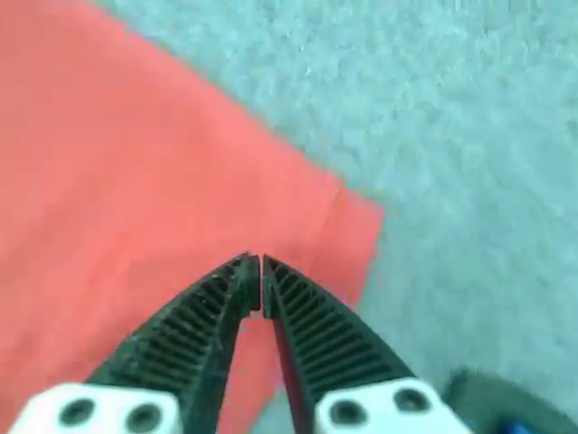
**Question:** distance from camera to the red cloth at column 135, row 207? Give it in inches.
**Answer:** 6.6

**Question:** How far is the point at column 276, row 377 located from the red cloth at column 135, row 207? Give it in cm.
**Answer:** 9.6

